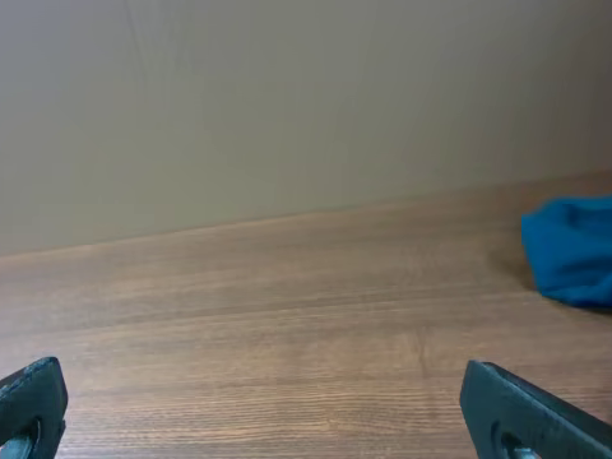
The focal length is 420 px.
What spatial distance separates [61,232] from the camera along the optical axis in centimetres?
64.8

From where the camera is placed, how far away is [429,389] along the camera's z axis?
313 millimetres

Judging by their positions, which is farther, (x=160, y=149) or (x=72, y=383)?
(x=160, y=149)

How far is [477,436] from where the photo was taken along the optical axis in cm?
9.3

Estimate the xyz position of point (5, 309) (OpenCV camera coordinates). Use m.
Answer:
(-0.386, 0.103, 0.500)

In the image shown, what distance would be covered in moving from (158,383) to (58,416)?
291mm

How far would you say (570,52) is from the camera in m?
0.523

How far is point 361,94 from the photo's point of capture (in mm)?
545

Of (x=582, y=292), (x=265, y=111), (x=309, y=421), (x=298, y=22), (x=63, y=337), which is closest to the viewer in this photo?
(x=309, y=421)

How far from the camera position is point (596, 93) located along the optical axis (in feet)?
1.792

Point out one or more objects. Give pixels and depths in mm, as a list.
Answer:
- plain wall (253, 102): 549 mm

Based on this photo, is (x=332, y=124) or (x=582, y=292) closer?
(x=582, y=292)

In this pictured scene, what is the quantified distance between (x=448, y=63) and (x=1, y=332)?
629 mm

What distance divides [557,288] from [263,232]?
1.159ft

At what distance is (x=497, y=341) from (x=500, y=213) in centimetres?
23.4

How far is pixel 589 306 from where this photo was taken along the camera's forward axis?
36.9 centimetres

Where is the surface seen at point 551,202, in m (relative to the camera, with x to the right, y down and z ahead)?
(0.279, -0.031, 0.493)

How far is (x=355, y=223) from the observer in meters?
0.570
